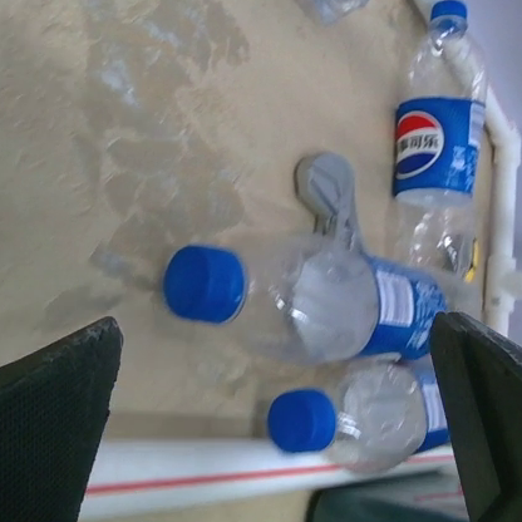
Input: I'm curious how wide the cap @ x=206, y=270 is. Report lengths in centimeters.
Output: roughly 3.2 cm
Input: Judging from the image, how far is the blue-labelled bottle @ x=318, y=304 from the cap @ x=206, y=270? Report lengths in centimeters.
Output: My estimate is 6.6 cm.
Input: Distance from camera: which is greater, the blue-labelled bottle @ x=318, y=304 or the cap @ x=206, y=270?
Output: It's the blue-labelled bottle.
